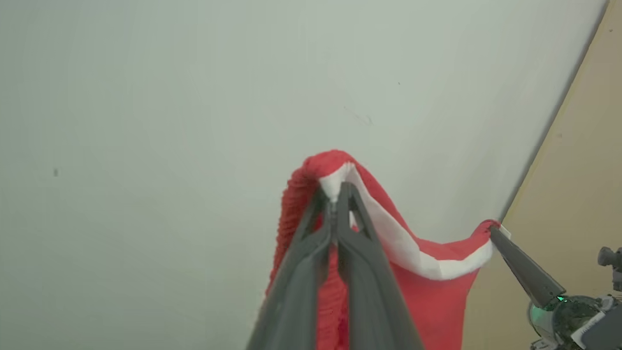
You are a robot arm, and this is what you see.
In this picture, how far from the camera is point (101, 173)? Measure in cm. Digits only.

42.1

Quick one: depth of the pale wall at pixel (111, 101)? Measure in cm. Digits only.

40.7

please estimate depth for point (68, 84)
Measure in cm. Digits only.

37.7

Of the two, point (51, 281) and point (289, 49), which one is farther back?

point (289, 49)

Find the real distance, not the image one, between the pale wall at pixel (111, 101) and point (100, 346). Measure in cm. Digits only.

37.3

